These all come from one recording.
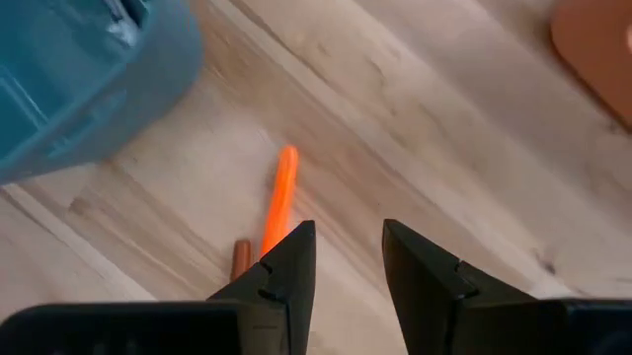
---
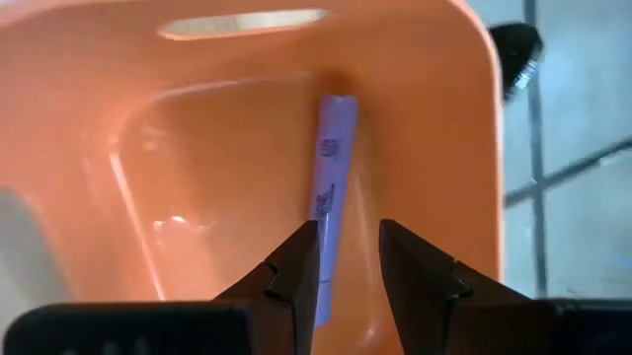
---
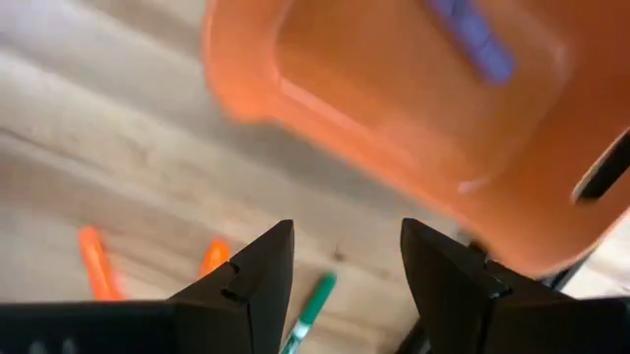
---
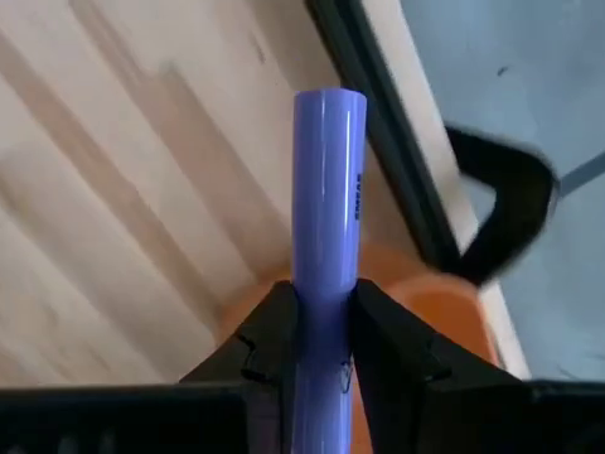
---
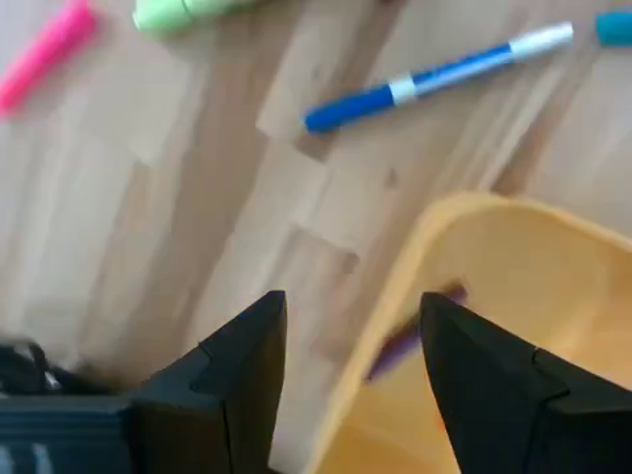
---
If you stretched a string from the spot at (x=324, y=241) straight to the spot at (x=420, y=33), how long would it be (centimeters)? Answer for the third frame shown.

15.2

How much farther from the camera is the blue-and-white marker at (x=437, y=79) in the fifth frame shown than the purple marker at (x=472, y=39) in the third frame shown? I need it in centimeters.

3.1

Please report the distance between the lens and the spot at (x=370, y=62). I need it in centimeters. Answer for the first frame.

18.7

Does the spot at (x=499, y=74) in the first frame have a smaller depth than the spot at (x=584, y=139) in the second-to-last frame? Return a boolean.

true

